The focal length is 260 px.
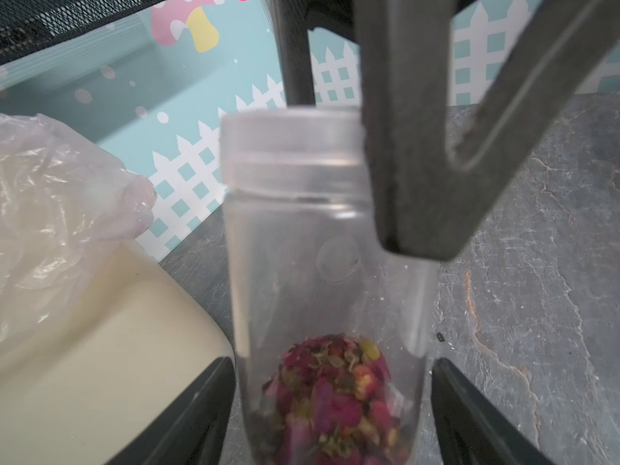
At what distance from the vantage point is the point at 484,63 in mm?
496

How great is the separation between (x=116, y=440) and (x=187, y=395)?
198mm

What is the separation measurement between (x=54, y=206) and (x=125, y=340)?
101 millimetres

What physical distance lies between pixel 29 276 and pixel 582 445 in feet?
1.10

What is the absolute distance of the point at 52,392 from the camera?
17.2 centimetres

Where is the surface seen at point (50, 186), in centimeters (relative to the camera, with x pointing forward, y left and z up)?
(13.5, 12.4, 2.1)

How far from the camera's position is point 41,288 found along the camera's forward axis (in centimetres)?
13.2

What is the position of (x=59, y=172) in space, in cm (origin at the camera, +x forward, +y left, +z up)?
(13.8, 12.2, 2.8)

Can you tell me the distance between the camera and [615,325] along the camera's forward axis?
0.647 ft

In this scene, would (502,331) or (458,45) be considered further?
(458,45)

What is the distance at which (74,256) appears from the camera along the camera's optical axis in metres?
0.14

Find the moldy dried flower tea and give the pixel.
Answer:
[333,393]

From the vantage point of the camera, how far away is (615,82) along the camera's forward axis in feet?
1.30

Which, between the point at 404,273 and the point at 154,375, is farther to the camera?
the point at 154,375

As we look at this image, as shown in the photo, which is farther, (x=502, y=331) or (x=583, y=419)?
(x=502, y=331)

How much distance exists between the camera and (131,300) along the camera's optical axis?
19.2 cm

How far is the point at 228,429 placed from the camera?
272 millimetres

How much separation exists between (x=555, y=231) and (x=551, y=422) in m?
0.19
